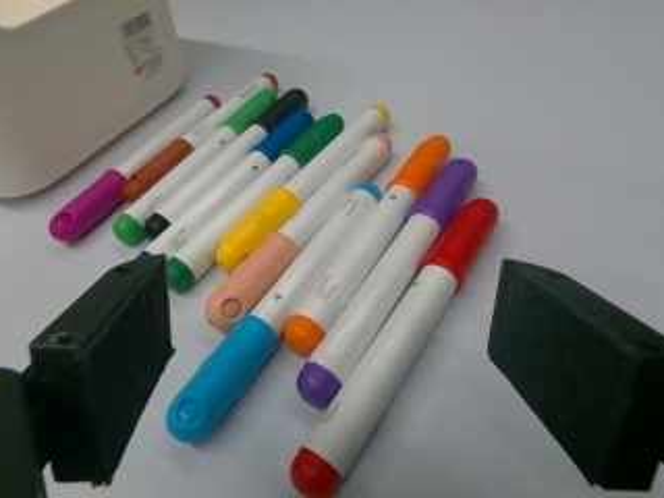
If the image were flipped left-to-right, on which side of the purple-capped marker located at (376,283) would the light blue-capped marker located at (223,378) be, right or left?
Right.
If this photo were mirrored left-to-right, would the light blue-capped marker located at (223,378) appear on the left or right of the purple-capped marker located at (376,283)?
Right.
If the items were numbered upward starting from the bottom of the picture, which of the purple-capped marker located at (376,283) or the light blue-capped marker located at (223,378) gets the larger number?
The purple-capped marker.
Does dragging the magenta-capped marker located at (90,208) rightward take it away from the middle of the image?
No.
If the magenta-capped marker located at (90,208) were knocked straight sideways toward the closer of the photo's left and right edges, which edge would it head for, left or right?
Left.
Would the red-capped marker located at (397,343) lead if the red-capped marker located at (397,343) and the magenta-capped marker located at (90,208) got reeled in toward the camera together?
Yes.
